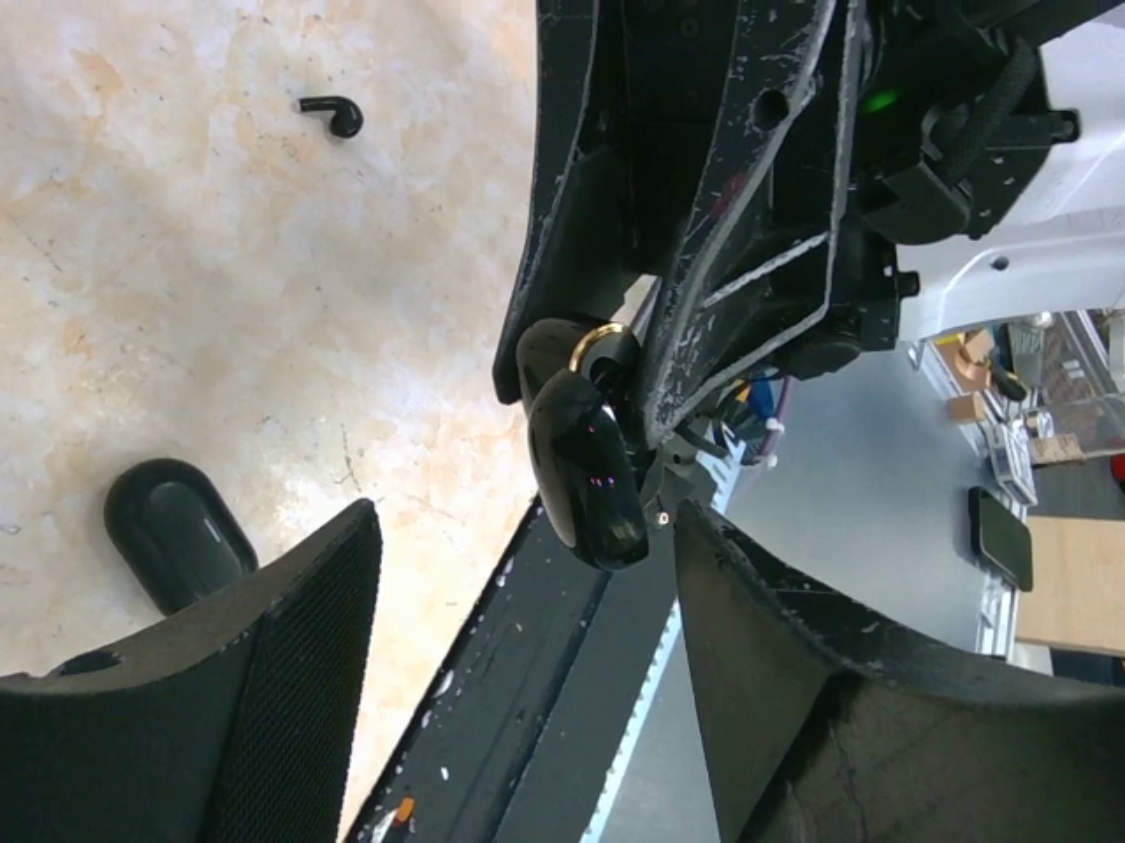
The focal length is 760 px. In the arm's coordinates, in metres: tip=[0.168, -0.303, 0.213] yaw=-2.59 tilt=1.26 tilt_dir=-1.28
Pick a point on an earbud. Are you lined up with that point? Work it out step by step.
Earbud: at (343, 109)
Where the gripper would land if lowered vertically: (213, 585)
Offset right in the picture: about 0.028 m
Offset up in the picture: about 0.227 m
Picture right, in the arm's axes = (cos(yaw), sin(yaw)) = (cos(-2.59), sin(-2.59)) = (-0.852, -0.524)
Picture up, in the arm's axes = (-sin(yaw), cos(yaw)) = (0.524, -0.852)
Move = offset right * picture right + offset up * picture up = 0.028 * (-0.852, -0.524) + 0.227 * (0.524, -0.852) = (0.095, -0.208) m
Goal = tip + move = (0.168, -0.303) + (0.095, -0.208) = (0.263, -0.511) m
Length of the move = sqrt(0.095^2 + (-0.208)^2) = 0.229 m
Lined up (within 0.02 m)? 0.229 >= 0.02, so no
